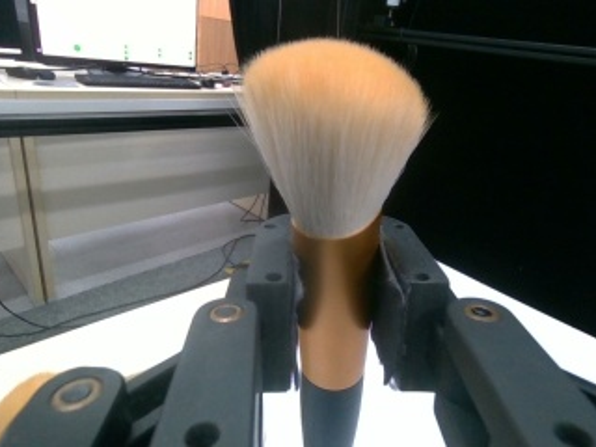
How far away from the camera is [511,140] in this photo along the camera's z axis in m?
1.124

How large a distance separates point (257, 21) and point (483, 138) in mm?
1029

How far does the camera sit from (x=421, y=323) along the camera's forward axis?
0.077 meters

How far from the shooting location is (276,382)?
8.0 centimetres

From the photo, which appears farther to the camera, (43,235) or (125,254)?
(125,254)

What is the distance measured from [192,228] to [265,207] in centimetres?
39.8

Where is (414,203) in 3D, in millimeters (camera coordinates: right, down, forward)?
(397, -67, 1386)

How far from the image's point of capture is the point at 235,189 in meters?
1.865

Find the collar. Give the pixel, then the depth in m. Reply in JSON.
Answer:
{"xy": [336, 298], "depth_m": 0.090}

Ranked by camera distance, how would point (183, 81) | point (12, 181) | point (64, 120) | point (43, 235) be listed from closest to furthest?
point (64, 120), point (12, 181), point (43, 235), point (183, 81)

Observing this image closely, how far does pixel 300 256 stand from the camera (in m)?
0.089

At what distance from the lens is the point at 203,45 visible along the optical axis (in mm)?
1931

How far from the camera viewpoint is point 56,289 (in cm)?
145.3

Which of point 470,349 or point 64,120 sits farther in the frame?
point 64,120

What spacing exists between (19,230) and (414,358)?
4.821 ft

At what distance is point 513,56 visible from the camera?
1094mm

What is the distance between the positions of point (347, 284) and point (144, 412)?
0.047 metres

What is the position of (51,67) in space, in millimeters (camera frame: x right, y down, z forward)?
(-887, -559, 1429)
